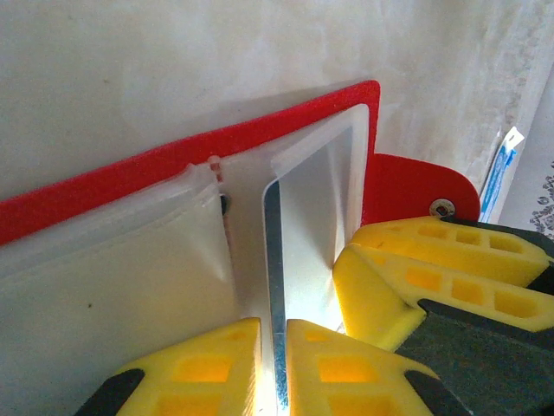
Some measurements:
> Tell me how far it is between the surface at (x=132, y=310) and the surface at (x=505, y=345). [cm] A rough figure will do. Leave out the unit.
8
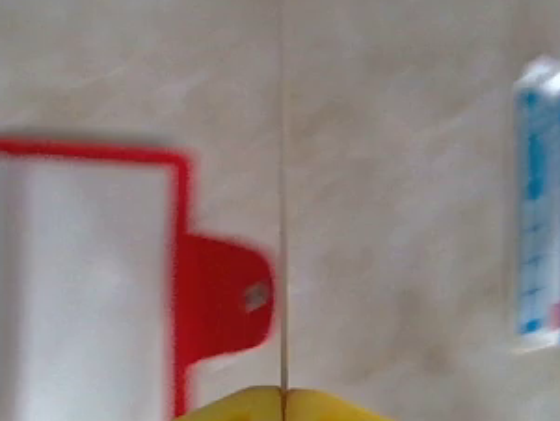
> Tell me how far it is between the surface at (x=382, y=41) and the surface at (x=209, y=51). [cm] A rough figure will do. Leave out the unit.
12
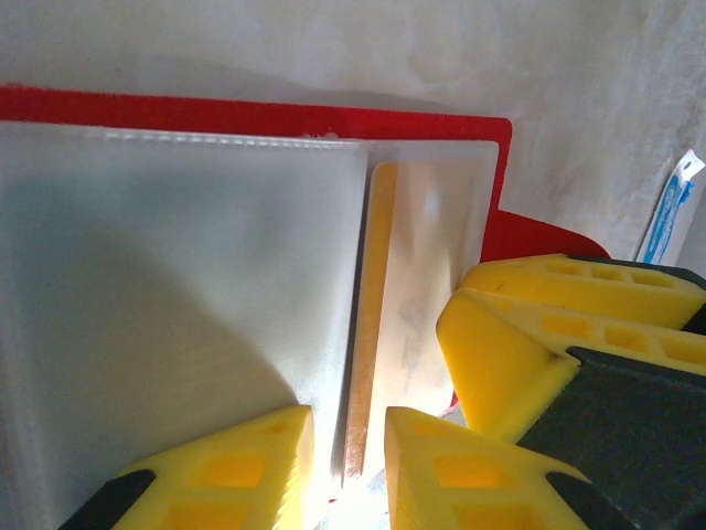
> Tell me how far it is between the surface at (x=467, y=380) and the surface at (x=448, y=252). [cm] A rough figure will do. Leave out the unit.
4
